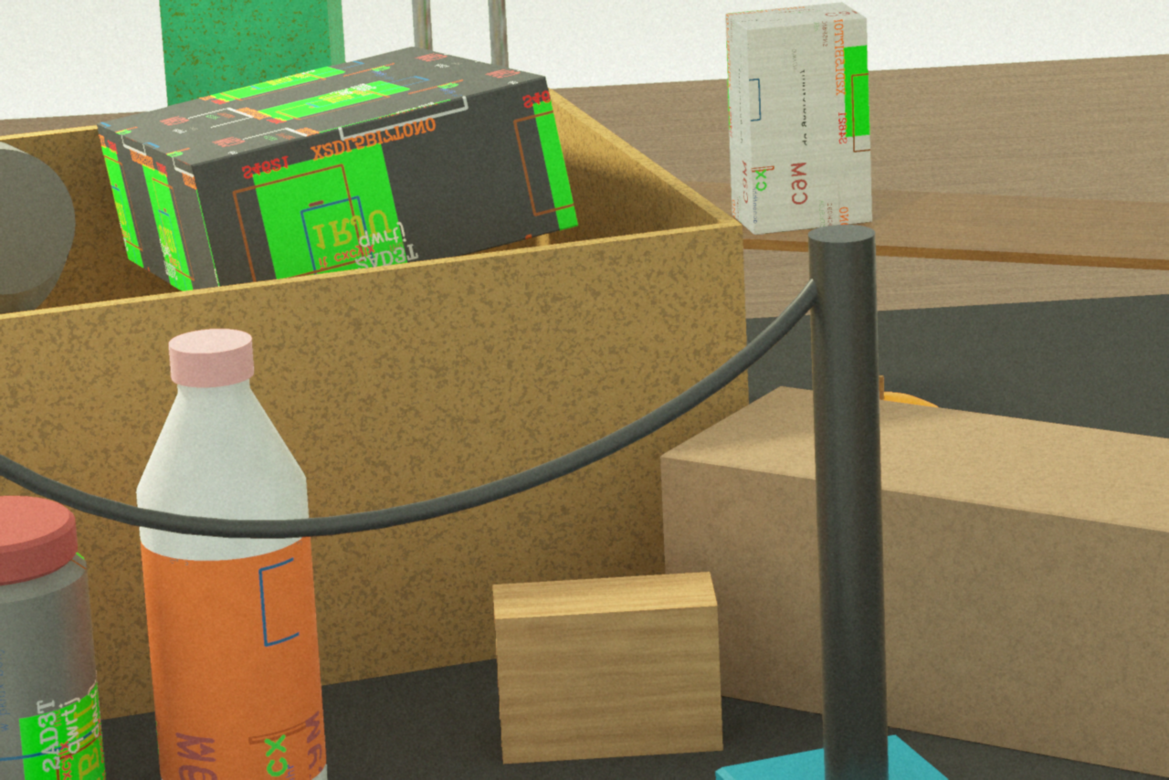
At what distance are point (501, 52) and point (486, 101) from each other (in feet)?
4.882

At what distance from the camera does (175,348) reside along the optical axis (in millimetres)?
1424

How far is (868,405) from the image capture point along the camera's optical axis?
4.517ft

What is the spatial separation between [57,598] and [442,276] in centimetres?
22.8

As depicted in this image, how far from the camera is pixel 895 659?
151.6 centimetres

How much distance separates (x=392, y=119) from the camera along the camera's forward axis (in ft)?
5.244

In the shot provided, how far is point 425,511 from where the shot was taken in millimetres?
1338

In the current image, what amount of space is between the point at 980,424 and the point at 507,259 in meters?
0.199

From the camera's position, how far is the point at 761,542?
60.38 inches

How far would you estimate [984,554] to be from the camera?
148.2 centimetres

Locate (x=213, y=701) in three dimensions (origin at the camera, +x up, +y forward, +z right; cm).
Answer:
(-11.4, 144.1, -13.6)

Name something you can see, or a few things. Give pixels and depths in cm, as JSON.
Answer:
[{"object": "block", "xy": [608, 667], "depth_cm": 150.1}]

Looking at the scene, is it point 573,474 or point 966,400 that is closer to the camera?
point 573,474

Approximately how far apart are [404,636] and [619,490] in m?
0.106

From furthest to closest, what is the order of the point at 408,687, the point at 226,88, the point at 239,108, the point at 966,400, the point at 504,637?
the point at 226,88 > the point at 966,400 > the point at 239,108 > the point at 408,687 > the point at 504,637

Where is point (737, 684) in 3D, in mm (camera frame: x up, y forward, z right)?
(-116, 1559, 60)

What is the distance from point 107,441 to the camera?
1.541m

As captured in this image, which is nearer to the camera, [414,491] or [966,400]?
[414,491]
